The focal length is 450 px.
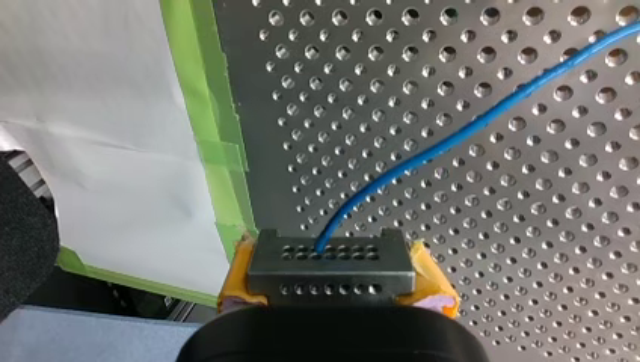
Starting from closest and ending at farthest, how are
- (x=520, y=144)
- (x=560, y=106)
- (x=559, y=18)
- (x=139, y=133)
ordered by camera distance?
(x=559, y=18)
(x=560, y=106)
(x=520, y=144)
(x=139, y=133)

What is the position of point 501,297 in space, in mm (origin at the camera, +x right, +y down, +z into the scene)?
(139, 81, 353)

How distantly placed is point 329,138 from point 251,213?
11.8 centimetres

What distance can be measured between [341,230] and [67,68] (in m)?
0.264

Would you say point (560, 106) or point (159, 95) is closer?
point (560, 106)

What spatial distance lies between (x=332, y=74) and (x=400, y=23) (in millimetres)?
53

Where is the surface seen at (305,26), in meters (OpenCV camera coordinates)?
(-0.010, -0.099, 0.269)

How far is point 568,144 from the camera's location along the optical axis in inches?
10.27

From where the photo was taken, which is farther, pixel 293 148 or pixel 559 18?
pixel 293 148

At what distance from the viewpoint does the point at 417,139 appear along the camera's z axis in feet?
0.953

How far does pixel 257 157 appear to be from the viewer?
0.351 meters

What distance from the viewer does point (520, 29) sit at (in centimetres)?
23.0

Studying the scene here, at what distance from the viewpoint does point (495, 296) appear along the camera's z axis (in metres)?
0.354

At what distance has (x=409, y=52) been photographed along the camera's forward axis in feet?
0.854

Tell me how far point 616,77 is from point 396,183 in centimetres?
14.1

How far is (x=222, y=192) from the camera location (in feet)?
1.282

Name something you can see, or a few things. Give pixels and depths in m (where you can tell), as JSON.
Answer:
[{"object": "perforated table", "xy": [545, 249], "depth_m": 0.310}, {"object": "small grey drilled block", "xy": [302, 275]}]

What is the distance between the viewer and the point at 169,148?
0.383 metres
